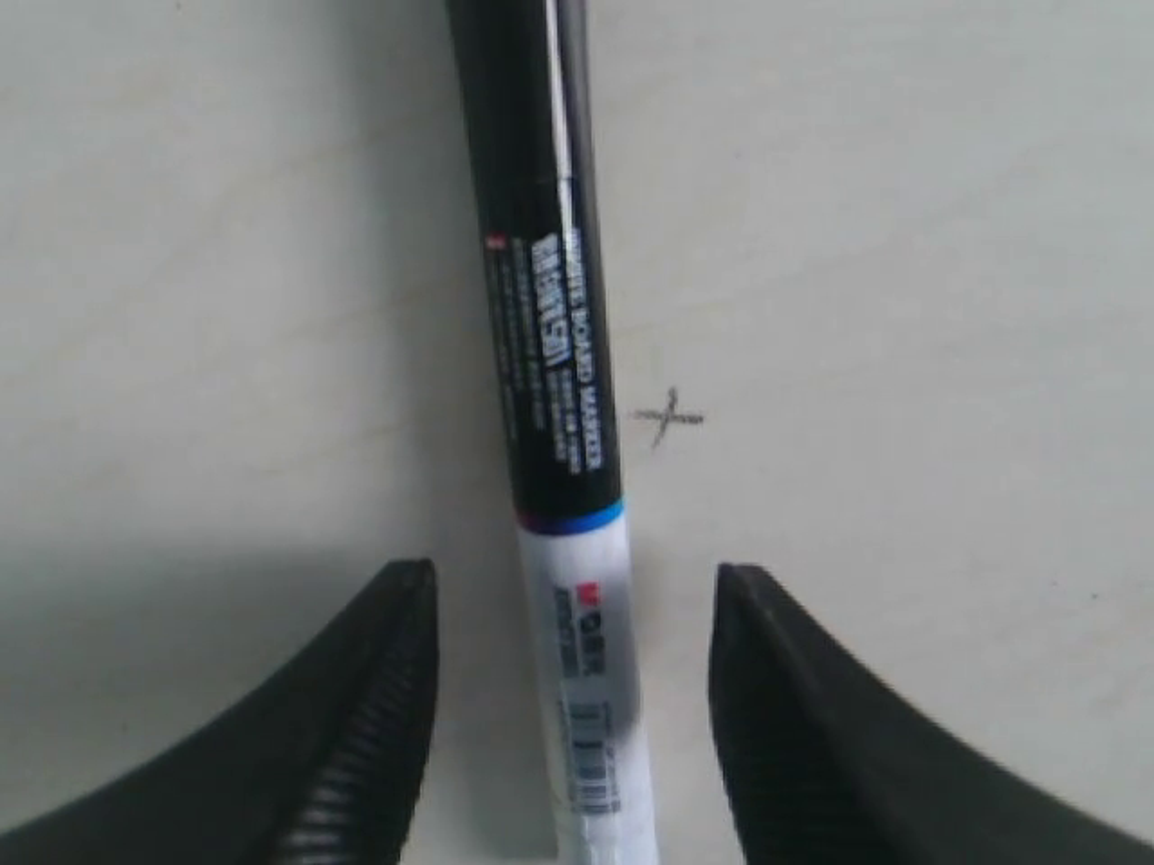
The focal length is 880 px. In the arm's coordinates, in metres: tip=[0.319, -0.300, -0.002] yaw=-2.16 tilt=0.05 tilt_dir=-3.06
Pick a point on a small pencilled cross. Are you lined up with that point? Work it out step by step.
Small pencilled cross: at (671, 418)
Spot straight below the gripper: (586, 629)
Offset right in the picture ≈ 0.012 m
Offset up in the picture ≈ 0.024 m
Picture right, in the arm's axes = (cos(yaw), sin(yaw)) = (cos(-2.16), sin(-2.16)) = (-0.556, -0.831)
Picture up, in the arm's axes = (-sin(yaw), cos(yaw)) = (0.831, -0.556)
Move = offset right × picture right + offset up × picture up = 0.012 × (-0.556, -0.831) + 0.024 × (0.831, -0.556) = (0.013, -0.023) m
Goal = tip + move = (0.319, -0.300) + (0.013, -0.023) = (0.332, -0.323) m
Length of the move = √(0.013² + (-0.023)²) = 0.026 m
Lined up (within 0.02 m)? 0.026 ≥ 0.02, so no
